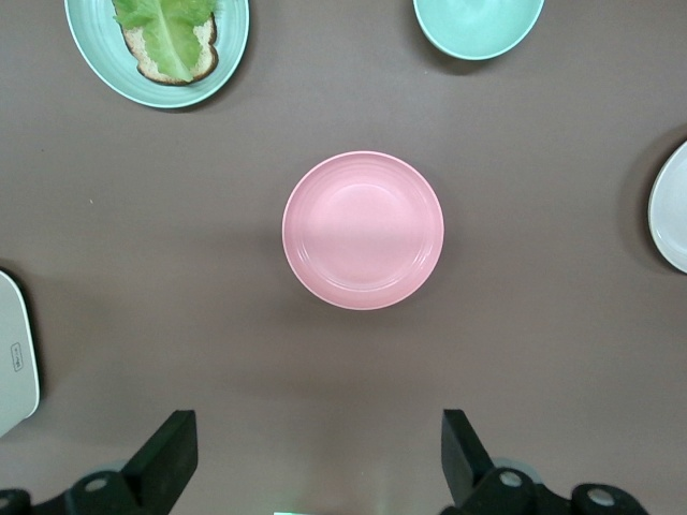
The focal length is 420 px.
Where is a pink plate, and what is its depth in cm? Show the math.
Pixel: (363, 222)
Endpoints: (282, 230), (442, 230)
Apparent size = 442 - 282 = 160 px
True size ≈ 19.7 cm
Depth = focal length · true size / apparent size = 420 · 19.7 / 160 = 51.7 cm
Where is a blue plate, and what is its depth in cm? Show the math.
Pixel: (468, 29)
Endpoints: (423, 30), (529, 30)
Apparent size = 529 - 423 = 106 px
True size ≈ 10.8 cm
Depth = focal length · true size / apparent size = 420 · 10.8 / 106 = 42.8 cm
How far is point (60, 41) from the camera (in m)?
0.478
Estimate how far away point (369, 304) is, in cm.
53.8
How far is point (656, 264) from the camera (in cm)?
53.9
